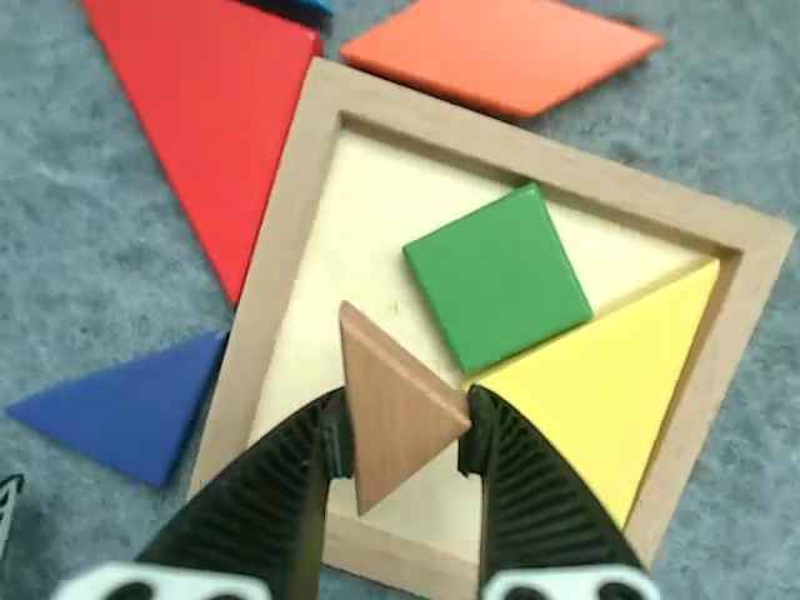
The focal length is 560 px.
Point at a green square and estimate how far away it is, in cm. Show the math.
Pixel: (493, 271)
Edge pixels: (468, 215), (532, 345)
Size in the image = √((532 − 468)² + (345 − 215)²) = 145 px
Physical size ≈ 3.5 cm
Distance = focal length × physical size ÷ size in the image = 560 × 3.5 ÷ 145 = 13.5 cm
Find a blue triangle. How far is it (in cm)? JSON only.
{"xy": [126, 415], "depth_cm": 15.0}
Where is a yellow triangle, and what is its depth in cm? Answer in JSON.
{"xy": [595, 388], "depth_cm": 14.0}
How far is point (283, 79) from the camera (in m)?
0.14
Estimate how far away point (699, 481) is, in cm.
15.1
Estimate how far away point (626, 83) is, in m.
0.14
